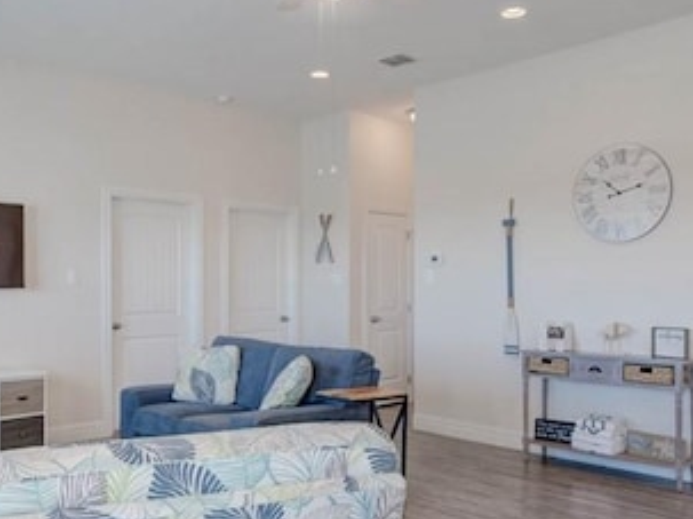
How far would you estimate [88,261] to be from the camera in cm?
567

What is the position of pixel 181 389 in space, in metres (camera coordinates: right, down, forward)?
(-1.14, 0.90, 4.66)

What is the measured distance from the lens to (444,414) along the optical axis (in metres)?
5.84

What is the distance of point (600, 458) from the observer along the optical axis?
462 cm

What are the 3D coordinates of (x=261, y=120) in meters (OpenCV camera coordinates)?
(-0.86, -1.40, 6.99)

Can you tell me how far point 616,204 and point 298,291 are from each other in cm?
344

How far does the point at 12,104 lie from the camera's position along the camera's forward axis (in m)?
5.28

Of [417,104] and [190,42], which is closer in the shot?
[190,42]

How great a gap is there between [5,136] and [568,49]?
4269mm

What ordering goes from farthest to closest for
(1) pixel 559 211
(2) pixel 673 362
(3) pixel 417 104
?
1. (3) pixel 417 104
2. (1) pixel 559 211
3. (2) pixel 673 362

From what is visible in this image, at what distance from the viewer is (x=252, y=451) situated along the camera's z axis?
5.59ft

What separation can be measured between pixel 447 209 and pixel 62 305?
10.8 feet

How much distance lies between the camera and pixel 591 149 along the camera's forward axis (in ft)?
16.5

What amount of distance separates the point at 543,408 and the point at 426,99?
2807 millimetres

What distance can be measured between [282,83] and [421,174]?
145 cm

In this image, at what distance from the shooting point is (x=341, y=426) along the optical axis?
75.1 inches

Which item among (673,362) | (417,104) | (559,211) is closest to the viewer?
(673,362)

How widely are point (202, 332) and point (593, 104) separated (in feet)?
12.6

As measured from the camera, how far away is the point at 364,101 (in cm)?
661

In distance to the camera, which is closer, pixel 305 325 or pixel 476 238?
pixel 476 238

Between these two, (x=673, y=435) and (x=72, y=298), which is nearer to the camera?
(x=673, y=435)

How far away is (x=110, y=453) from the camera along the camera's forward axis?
5.34 feet

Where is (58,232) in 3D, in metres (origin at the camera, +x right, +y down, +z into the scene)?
(-2.33, -0.21, 5.50)
